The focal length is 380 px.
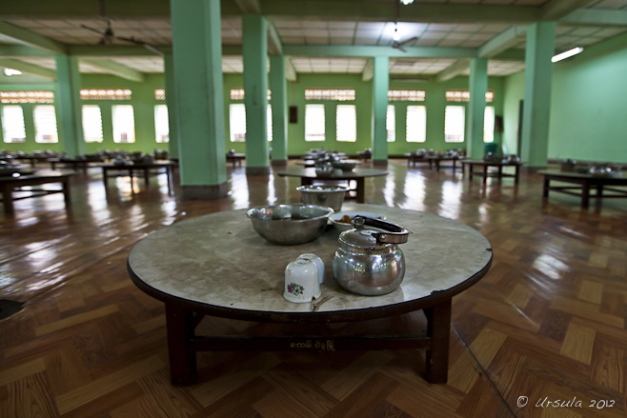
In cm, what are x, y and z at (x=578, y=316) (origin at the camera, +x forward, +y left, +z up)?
(165, -116, -47)

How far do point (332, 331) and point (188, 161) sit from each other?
4084 mm

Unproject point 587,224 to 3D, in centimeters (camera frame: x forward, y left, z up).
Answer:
(347, -252, -14)

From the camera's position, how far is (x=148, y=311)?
170cm

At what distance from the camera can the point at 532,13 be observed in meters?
8.33

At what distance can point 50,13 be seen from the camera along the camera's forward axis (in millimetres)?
8211

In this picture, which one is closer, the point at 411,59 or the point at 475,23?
the point at 475,23

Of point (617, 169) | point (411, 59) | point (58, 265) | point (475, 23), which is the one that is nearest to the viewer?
point (58, 265)

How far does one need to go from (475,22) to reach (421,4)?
53.1 inches

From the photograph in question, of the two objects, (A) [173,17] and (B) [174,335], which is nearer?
(B) [174,335]

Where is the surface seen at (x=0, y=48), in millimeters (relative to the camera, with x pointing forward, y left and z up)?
(11133, 9239, 4753)

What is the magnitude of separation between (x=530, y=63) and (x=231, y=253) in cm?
960

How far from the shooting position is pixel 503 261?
239 cm

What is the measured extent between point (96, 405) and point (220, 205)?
3550 millimetres

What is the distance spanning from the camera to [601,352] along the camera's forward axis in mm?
1362

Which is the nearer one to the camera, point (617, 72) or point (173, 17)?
point (173, 17)

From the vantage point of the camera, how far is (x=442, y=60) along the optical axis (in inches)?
516

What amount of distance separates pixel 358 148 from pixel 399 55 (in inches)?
222

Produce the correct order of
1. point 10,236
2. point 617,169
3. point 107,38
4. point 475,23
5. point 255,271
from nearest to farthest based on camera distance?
point 255,271
point 10,236
point 617,169
point 107,38
point 475,23

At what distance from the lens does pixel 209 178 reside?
16.6 ft

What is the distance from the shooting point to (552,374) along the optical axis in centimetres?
123

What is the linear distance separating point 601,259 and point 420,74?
15.2 m

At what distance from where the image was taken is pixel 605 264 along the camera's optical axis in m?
2.34
